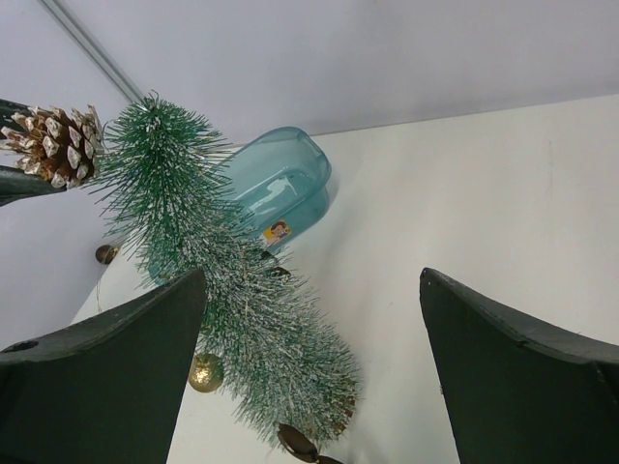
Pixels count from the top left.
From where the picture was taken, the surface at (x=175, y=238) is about 23.0 centimeters away.
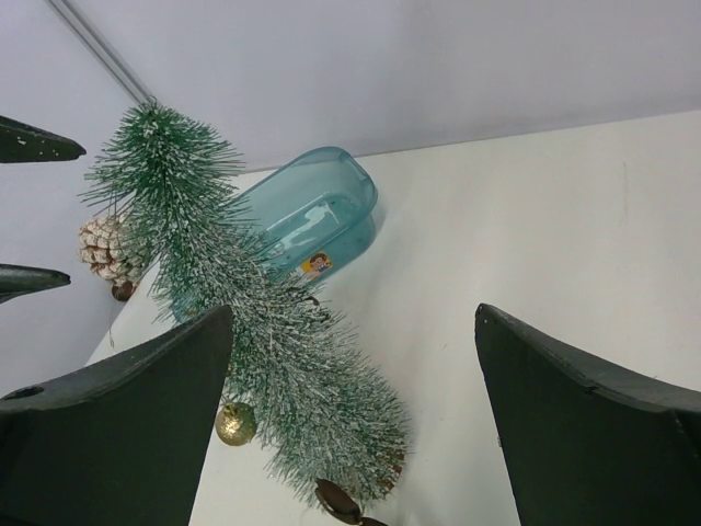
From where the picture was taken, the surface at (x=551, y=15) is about 56.2 centimeters away.
